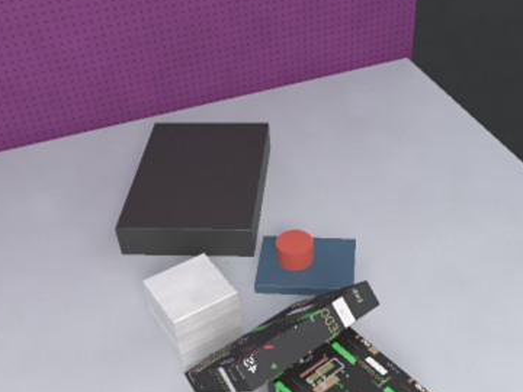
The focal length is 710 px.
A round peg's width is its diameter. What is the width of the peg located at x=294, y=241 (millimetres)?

36

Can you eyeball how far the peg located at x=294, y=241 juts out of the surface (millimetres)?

21

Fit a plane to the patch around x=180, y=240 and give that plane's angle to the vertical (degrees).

0

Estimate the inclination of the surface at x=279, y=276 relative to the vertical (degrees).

89

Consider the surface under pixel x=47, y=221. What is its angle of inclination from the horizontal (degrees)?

0

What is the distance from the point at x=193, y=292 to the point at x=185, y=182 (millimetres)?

190

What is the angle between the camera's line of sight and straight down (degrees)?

52

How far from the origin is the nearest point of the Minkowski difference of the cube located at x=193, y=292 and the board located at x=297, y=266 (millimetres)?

37

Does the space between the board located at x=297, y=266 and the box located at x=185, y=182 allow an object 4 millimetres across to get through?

yes

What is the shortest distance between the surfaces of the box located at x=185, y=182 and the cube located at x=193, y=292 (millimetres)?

58

